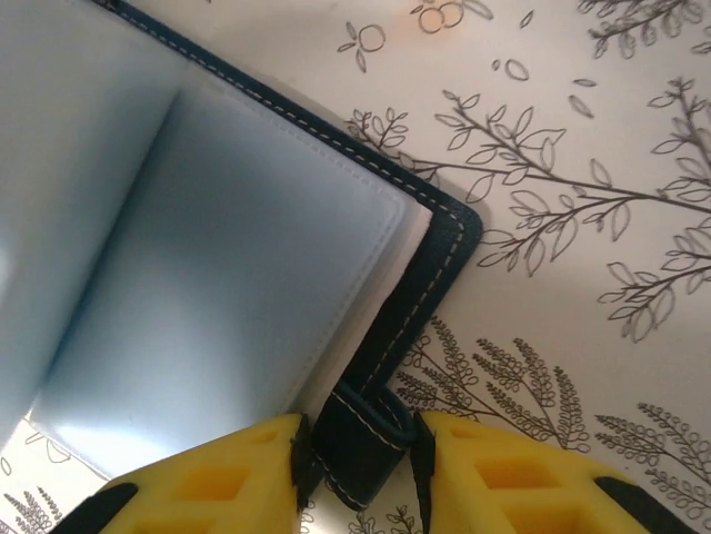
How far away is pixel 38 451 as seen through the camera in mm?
124

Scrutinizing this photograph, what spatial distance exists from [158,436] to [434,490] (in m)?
0.07

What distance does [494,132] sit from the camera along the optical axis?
86mm

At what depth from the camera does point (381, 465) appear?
0.09 meters

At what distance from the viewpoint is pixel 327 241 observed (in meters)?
0.09

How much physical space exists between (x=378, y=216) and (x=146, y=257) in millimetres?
56

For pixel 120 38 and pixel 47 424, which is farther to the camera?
pixel 47 424

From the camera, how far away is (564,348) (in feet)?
0.28

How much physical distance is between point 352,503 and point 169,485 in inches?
1.81

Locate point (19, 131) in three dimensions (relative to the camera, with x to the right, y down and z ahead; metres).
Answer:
(-0.064, -0.025, 0.081)

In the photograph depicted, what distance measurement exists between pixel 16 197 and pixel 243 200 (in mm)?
43

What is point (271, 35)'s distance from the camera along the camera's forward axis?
97mm

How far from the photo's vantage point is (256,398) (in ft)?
0.31

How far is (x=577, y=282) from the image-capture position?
84mm

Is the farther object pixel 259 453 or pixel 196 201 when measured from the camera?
pixel 196 201

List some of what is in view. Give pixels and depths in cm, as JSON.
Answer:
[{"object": "credit cards", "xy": [416, 235], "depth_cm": 8.7}, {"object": "card holder", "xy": [222, 257], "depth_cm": 9.5}]

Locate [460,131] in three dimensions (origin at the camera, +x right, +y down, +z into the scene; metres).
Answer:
(0.021, -0.027, 0.088)
